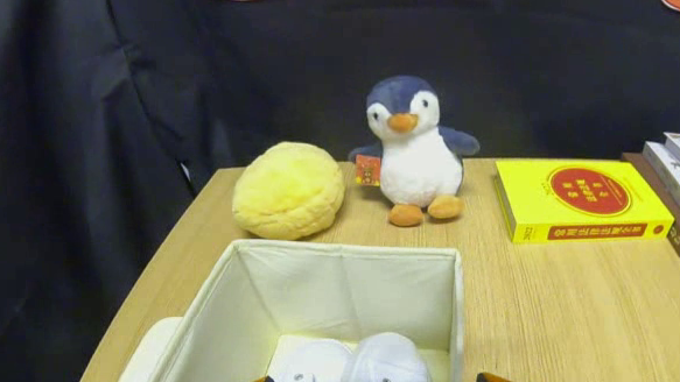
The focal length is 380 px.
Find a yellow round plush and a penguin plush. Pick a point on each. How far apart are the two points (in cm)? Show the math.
Yellow round plush: at (288, 191), depth ≈ 50.1 cm
Penguin plush: at (412, 150), depth ≈ 52.0 cm
Difference across the image ≈ 18.0 cm
Depth difference = 52.0 - 50.1 = 1.9 cm
Distance = √(difference across the image² + depth difference²) = √(18.0² + 1.9²) = 18.1 cm
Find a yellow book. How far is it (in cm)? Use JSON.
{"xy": [577, 199], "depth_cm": 51.8}
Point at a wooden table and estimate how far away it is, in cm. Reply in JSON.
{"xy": [642, 342], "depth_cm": 34.6}
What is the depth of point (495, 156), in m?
0.801
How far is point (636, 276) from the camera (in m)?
0.428
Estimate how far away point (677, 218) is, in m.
0.456
